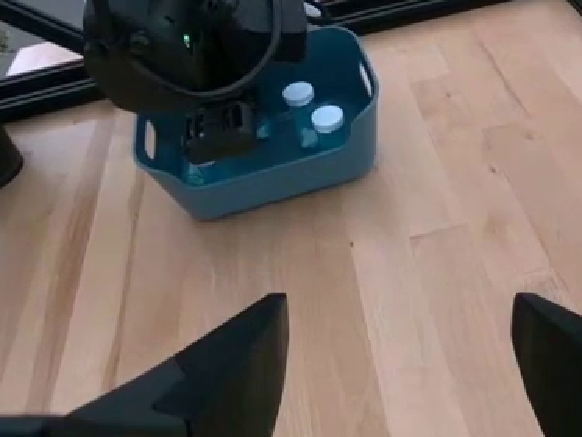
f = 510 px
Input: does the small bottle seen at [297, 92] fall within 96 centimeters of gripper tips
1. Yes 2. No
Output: 1
